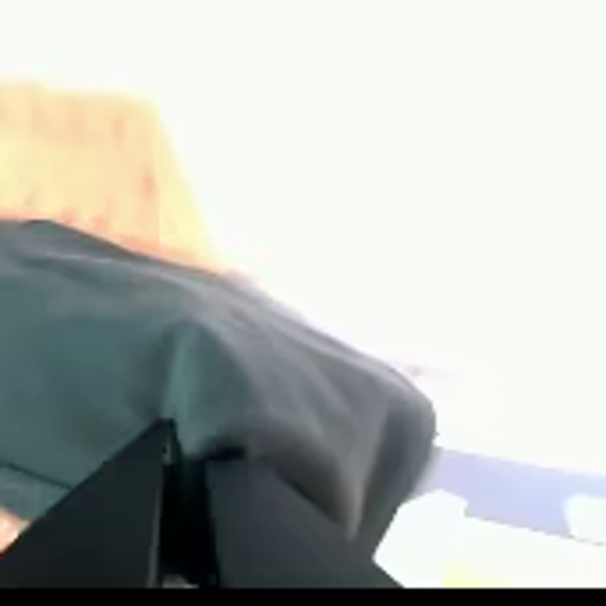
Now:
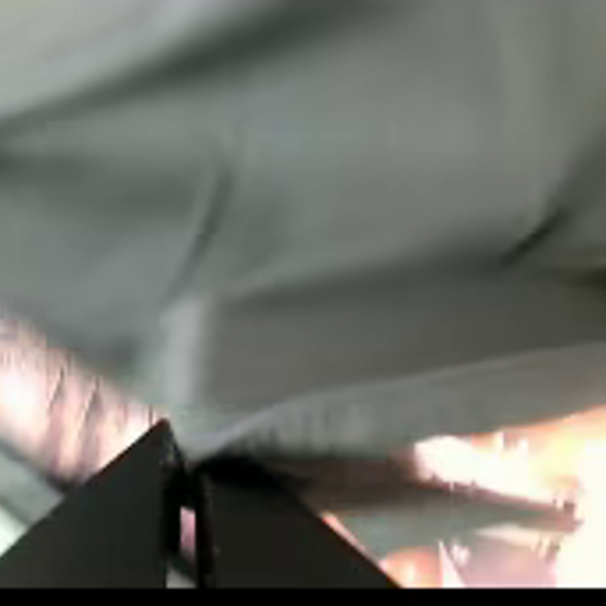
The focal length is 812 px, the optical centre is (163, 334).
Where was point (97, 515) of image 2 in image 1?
on the gripper
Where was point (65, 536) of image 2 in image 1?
on the gripper
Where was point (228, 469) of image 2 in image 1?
on the gripper
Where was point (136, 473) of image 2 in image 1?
on the gripper
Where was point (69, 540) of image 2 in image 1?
on the gripper
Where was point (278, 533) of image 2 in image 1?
on the gripper
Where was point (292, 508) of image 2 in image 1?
on the gripper
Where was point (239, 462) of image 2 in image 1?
on the gripper
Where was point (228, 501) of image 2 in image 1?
on the gripper
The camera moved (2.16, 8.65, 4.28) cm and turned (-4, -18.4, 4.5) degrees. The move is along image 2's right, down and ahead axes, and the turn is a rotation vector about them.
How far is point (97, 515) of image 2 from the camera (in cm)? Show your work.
Match in image 1: it moves with the camera, so can't triangulate
Depth by eye ~ 11.8 cm
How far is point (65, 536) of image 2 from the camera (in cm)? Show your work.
Match in image 1: it moves with the camera, so can't triangulate
Depth by eye ~ 11.1 cm
